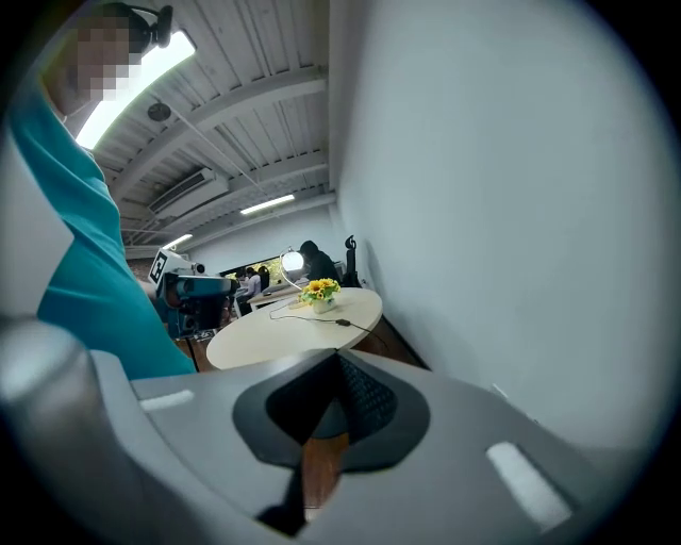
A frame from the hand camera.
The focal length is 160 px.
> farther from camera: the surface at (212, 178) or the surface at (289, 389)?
The surface at (212, 178)
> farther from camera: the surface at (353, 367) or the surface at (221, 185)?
The surface at (221, 185)
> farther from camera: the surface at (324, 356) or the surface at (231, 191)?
The surface at (231, 191)
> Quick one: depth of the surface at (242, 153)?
256 centimeters
